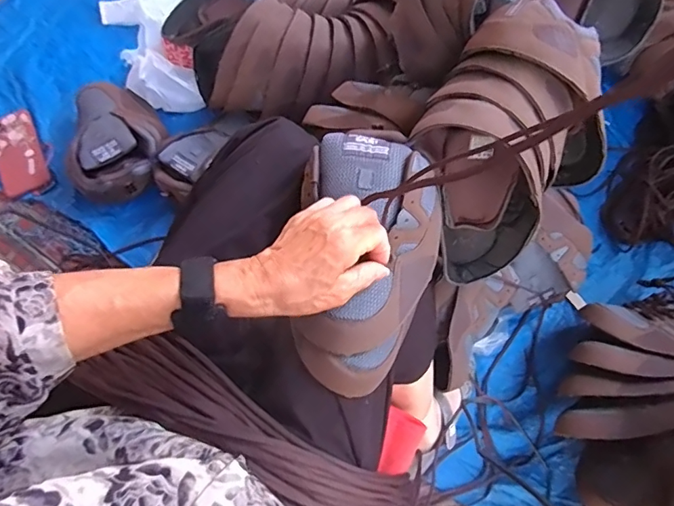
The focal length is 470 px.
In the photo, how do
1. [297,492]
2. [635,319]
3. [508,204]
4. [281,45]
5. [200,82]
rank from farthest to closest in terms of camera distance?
[200,82]
[281,45]
[635,319]
[508,204]
[297,492]

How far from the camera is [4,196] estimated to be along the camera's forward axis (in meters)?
0.881

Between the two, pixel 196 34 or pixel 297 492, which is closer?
pixel 297 492

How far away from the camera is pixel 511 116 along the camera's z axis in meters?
0.434

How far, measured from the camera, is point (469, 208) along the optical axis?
1.770 ft

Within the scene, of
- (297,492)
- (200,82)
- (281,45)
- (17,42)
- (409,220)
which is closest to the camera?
(297,492)

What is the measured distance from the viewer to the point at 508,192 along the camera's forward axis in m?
0.518

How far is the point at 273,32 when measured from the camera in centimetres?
71.4

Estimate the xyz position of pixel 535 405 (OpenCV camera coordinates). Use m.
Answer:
(0.319, 0.243, 0.726)

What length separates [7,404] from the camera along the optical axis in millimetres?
311

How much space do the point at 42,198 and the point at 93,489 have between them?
77.8 centimetres

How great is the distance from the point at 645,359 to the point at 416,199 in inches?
16.89

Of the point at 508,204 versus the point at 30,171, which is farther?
the point at 30,171

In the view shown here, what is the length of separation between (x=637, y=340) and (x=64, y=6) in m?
1.193

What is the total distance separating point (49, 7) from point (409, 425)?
1.067 meters

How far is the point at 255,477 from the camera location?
361 mm

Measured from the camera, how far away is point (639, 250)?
2.619 feet

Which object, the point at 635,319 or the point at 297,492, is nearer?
the point at 297,492

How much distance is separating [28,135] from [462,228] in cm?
82.5

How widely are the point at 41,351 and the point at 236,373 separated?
0.183 meters

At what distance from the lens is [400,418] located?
0.530 meters

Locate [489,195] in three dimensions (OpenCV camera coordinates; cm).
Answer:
(17.7, -6.7, 52.7)

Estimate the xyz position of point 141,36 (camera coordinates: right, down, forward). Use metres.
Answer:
(-0.381, -0.426, 0.951)
